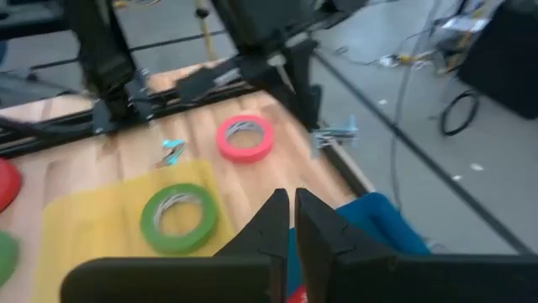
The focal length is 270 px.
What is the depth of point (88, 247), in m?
0.435
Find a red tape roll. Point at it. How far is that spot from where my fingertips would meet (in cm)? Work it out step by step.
Where the fingertips would meet: at (293, 200), depth ~ 10.9 cm
Red tape roll: at (244, 122), depth ~ 59.9 cm
Ahead = object depth - fingertip depth = 59.9 - 10.9 = 49.0 cm
Right of the fingertips ~ -6.0 cm
Down from the fingertips ~ -8.7 cm
Total distance = sqrt(ahead**2 + right**2 + down**2) = sqrt(49.0**2 + (-6.0)**2 + (-8.7)**2) = 50.1 cm
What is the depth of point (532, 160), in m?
1.658
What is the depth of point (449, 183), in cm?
155.0
